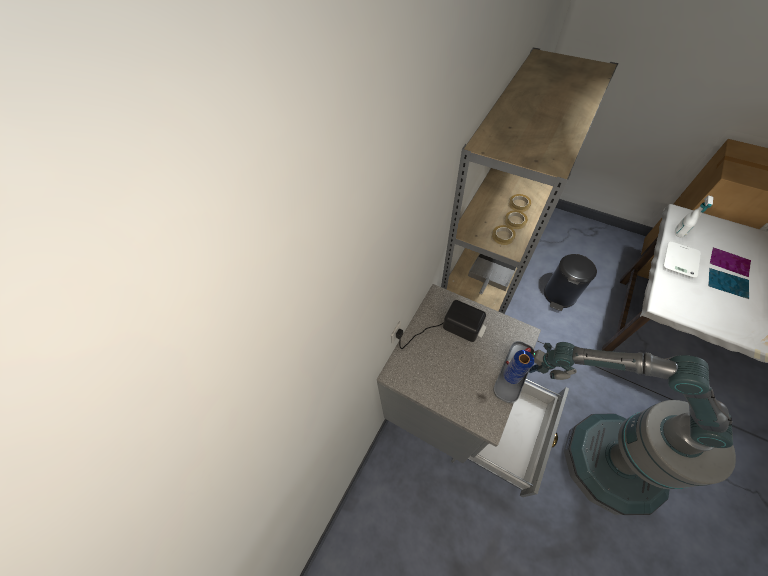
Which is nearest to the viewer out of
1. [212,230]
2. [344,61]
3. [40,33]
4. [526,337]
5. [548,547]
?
[40,33]

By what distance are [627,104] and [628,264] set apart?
1.228m

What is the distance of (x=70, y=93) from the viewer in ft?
0.964

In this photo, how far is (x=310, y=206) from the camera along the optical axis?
654 millimetres

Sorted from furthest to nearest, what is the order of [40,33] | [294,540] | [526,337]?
[526,337]
[294,540]
[40,33]

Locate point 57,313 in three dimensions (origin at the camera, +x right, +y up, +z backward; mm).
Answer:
(-318, -25, -351)

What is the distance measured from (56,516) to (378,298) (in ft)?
2.937

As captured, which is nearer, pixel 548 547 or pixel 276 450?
pixel 276 450

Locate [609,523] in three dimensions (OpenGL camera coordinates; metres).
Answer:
(1.268, -1.325, -2.026)

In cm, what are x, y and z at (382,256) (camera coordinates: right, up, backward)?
(-0.5, 9.5, -108.6)

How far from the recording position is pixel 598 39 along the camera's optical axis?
2.297 m

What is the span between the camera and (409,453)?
2.274 meters

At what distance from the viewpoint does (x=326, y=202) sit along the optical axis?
695mm

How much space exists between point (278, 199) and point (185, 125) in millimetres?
190

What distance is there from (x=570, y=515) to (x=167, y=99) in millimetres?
2593

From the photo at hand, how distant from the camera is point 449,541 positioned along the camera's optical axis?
201.7cm

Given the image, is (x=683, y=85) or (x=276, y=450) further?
(x=683, y=85)

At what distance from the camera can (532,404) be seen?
2.222 metres

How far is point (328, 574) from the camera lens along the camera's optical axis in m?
1.963

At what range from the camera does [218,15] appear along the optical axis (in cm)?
37.4

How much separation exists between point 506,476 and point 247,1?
2190 millimetres

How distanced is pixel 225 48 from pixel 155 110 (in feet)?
0.355

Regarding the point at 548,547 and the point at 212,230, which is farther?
the point at 548,547
